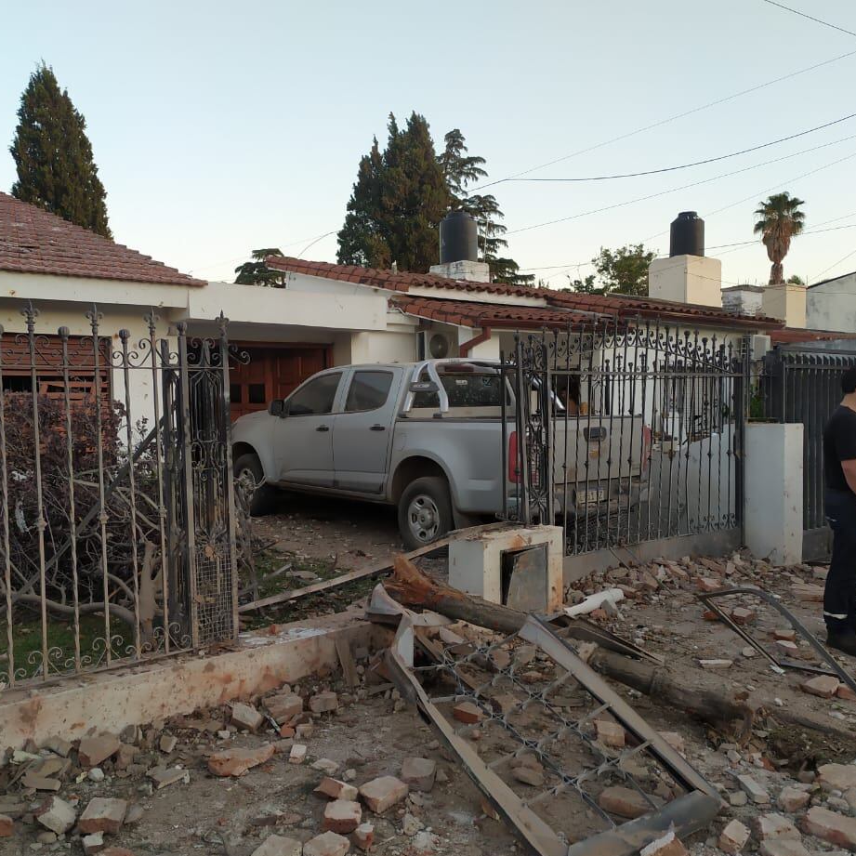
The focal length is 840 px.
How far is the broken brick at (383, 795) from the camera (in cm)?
338.1
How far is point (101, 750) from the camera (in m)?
3.758
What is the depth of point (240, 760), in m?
3.697
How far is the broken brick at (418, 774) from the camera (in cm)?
358.9
